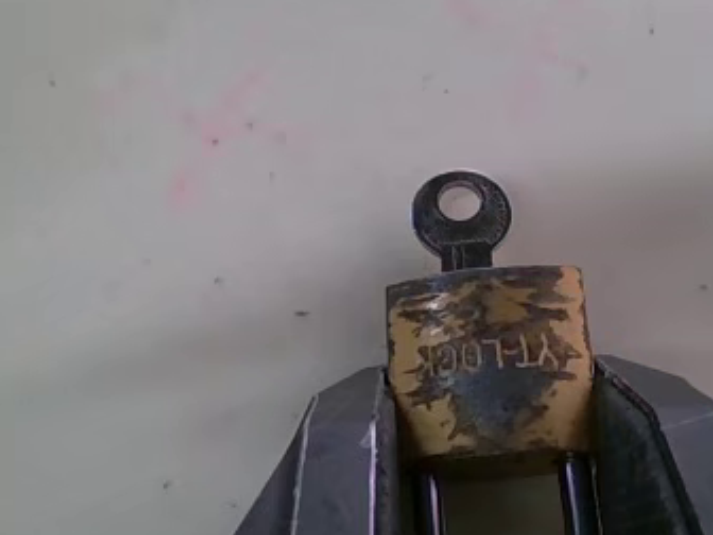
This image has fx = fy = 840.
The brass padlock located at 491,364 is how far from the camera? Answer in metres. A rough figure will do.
0.09

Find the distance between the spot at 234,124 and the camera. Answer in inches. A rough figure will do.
5

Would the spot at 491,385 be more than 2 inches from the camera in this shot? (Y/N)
Y.

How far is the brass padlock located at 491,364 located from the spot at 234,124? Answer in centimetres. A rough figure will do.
6

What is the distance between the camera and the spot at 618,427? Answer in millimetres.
79

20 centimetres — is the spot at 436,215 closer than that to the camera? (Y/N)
Y.

